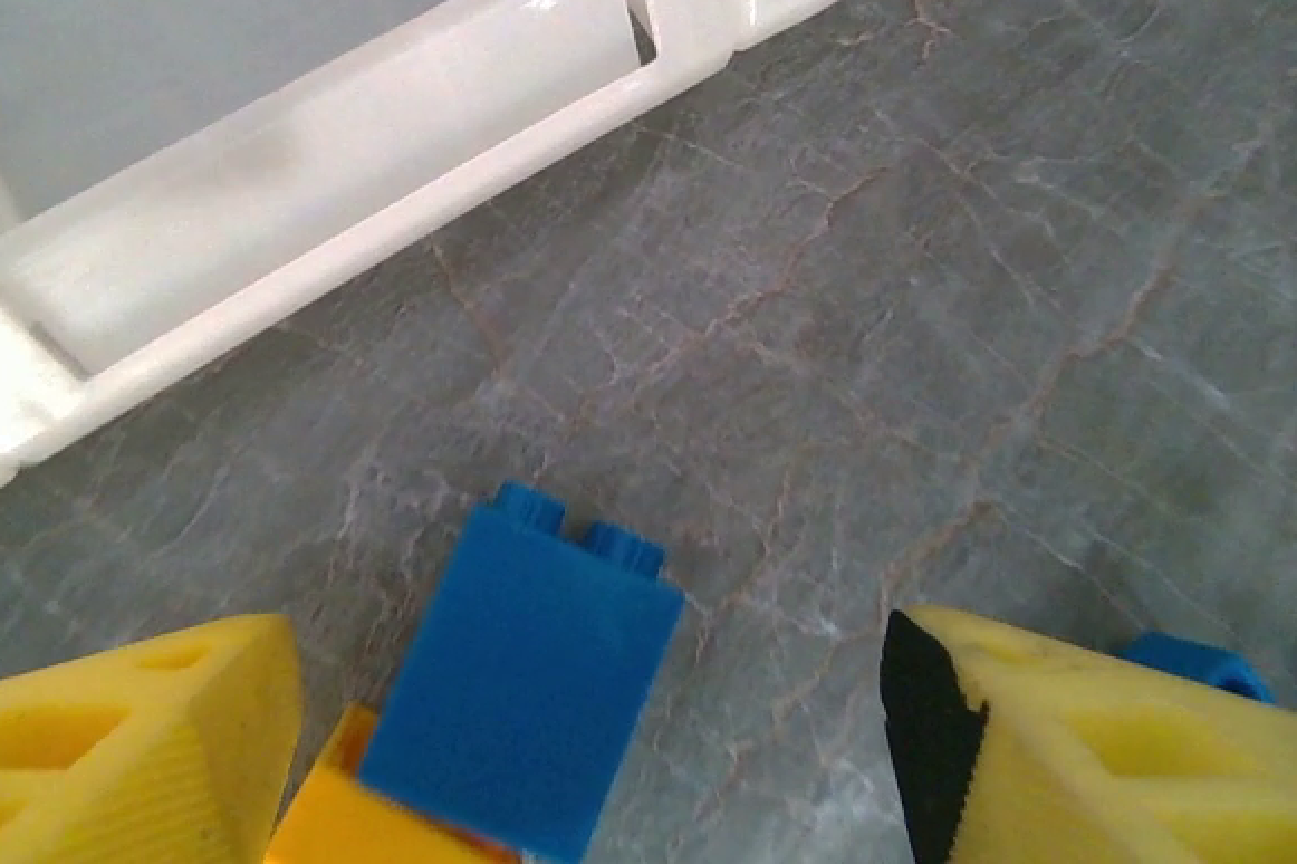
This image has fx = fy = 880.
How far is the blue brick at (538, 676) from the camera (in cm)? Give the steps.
Real size ≈ 3.2 cm
Endpoints: (419, 628), (638, 717)
Size in the image = √((638 - 419)² + (717 - 628)²) = 236 px
Depth = focal length × real size / size in the image = 880 × 3.2 / 236 = 11.9 cm
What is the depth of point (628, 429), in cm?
15.4
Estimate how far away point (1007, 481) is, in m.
0.160
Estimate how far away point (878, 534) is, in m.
0.156
